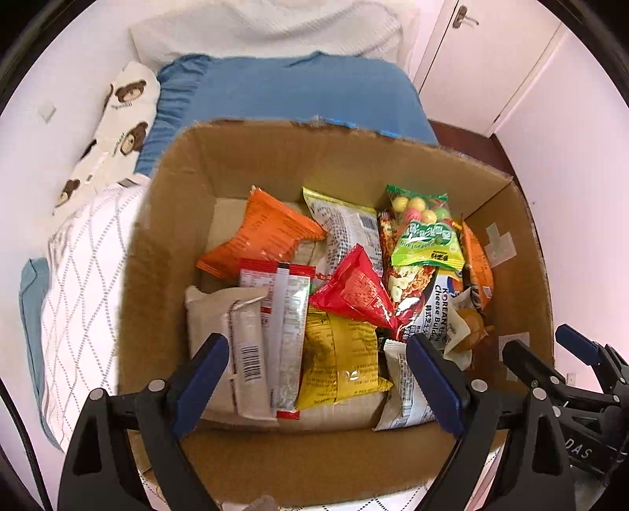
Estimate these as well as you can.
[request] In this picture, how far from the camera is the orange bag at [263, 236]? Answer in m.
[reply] 0.189 metres
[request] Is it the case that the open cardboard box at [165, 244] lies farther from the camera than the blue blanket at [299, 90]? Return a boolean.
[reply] false
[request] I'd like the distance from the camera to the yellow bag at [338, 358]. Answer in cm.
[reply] 17.0 centimetres
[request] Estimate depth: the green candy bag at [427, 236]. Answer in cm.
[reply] 18.9 centimetres
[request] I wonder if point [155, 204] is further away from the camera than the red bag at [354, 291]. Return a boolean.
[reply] false
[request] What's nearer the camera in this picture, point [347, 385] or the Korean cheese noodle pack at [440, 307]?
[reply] point [347, 385]
